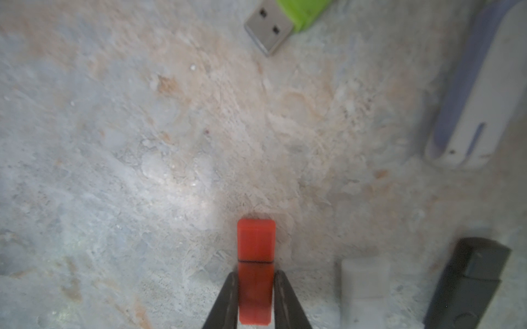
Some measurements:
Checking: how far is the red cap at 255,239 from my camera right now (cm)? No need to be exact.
8

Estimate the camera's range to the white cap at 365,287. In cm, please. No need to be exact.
9

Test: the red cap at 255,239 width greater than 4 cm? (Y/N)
N

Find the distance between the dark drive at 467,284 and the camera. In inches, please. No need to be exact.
3

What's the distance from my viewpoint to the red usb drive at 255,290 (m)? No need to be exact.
0.09

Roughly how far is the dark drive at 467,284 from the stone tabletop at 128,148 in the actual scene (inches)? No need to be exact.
6

